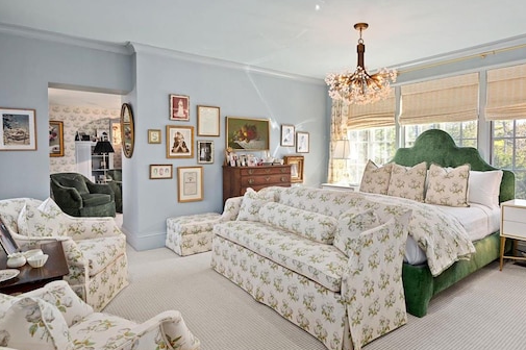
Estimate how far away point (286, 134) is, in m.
5.87
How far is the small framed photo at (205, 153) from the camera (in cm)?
487.1
